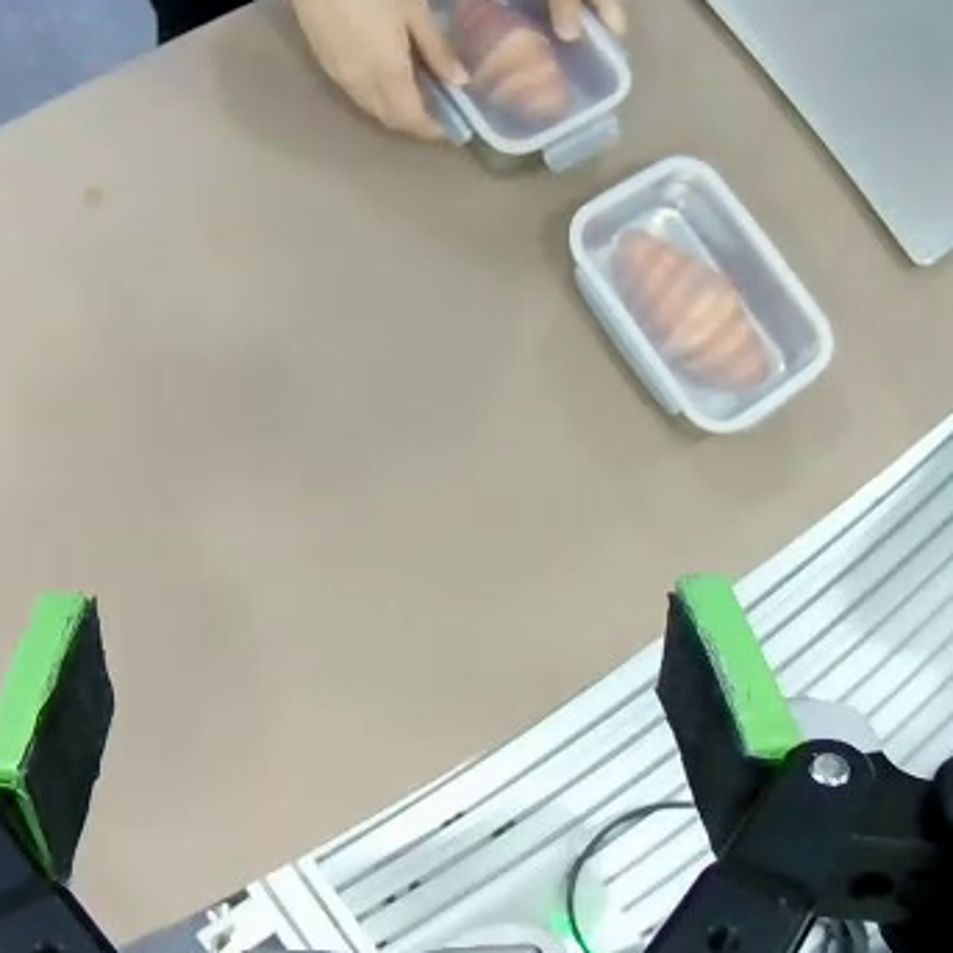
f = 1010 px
<question>With the gripper at the image centre, which of its sides is more likely to bump the container at [679, 204], left or right? Format: JSON</question>
<answer>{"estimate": "right"}</answer>
<question>Of the right or left border of the picture, which does the croissant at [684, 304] sit away from? Format: JSON</question>
<answer>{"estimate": "left"}</answer>
